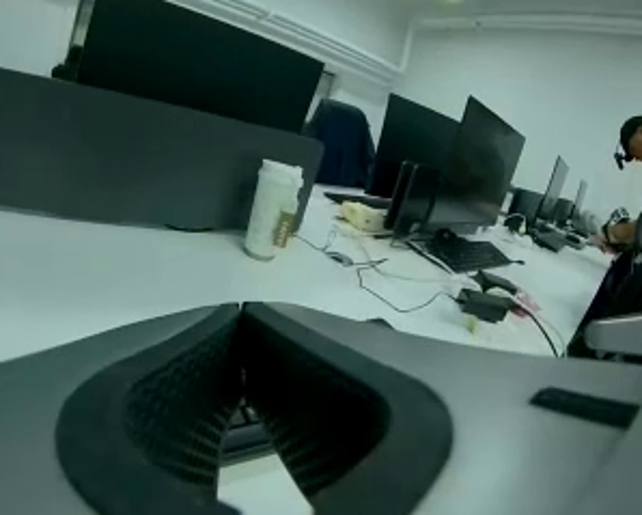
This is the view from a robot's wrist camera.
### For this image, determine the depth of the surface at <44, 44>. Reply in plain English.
The surface at <44, 44> lies at roughly 1.833 m from the camera.

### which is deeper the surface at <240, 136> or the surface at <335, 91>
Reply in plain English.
Given the surface at <240, 136> and the surface at <335, 91>, the farther one from the lens is the surface at <335, 91>.

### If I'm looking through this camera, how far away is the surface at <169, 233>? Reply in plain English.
The surface at <169, 233> has a depth from the camera of 0.604 m.

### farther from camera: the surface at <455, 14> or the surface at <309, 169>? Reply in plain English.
Comparing the surface at <455, 14> with the surface at <309, 169>, the object at greater depth is the surface at <455, 14>.

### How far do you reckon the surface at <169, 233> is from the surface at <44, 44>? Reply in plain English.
The surface at <169, 233> and the surface at <44, 44> are 3.119 m apart.

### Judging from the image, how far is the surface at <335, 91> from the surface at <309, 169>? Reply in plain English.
The vector from the surface at <335, 91> to the surface at <309, 169> has a length of 3.806 m.

